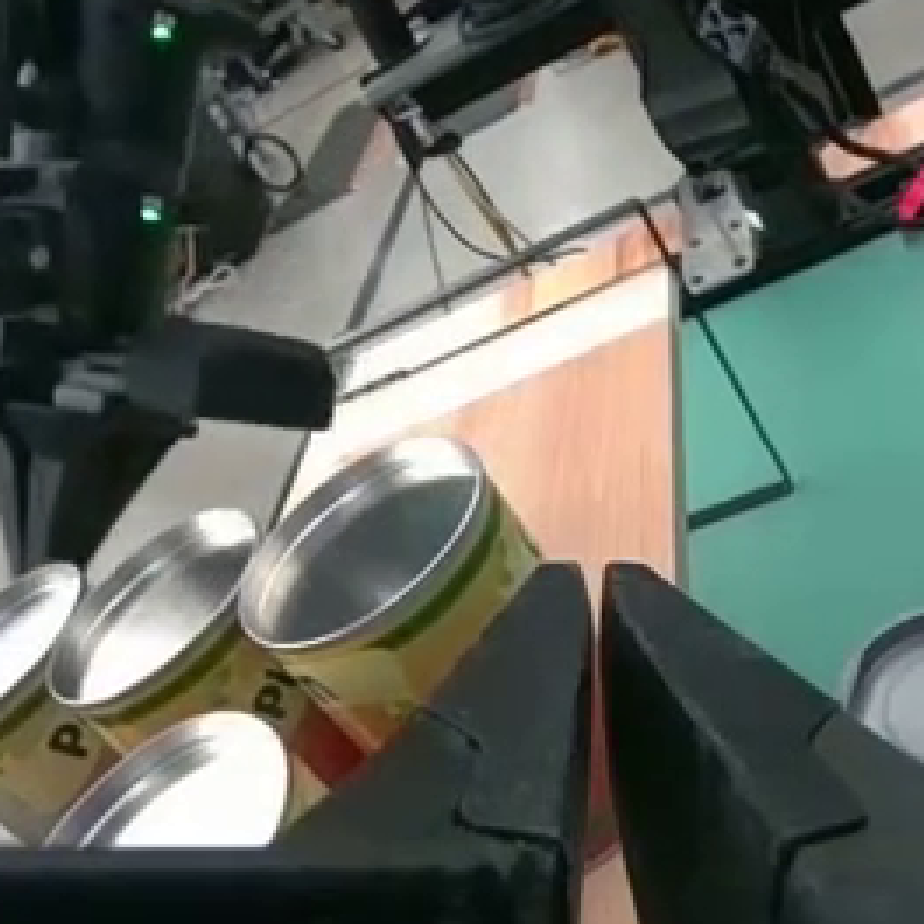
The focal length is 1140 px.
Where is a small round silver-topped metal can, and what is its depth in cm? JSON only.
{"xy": [211, 789], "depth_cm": 22.2}
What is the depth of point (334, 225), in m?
4.237
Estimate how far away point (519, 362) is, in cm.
51.3
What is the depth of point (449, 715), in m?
0.073
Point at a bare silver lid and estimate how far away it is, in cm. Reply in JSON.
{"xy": [155, 610], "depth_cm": 29.8}
